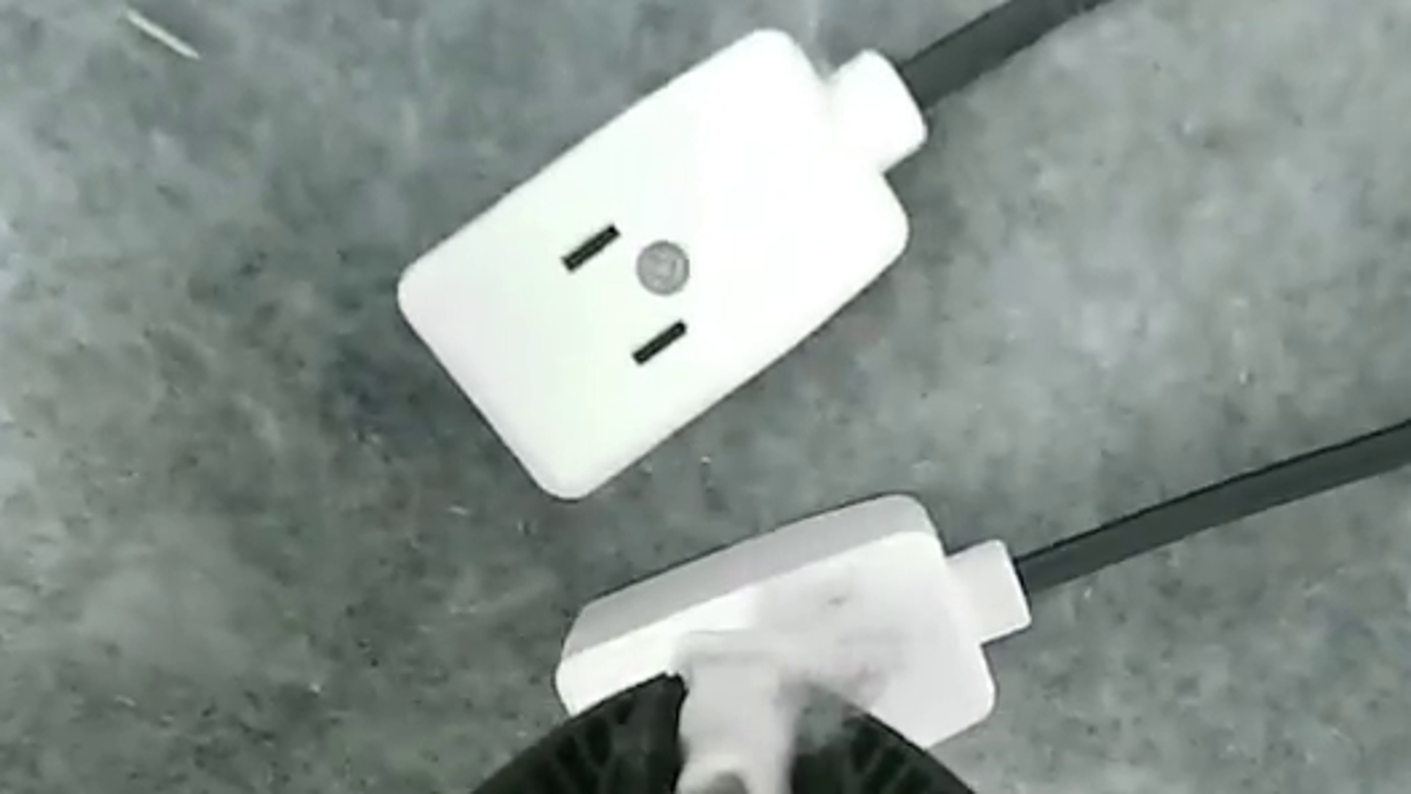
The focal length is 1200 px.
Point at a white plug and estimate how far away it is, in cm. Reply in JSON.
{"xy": [728, 212], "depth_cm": 12.7}
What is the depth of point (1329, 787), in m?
0.17
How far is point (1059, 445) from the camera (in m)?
0.15
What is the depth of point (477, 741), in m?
0.17
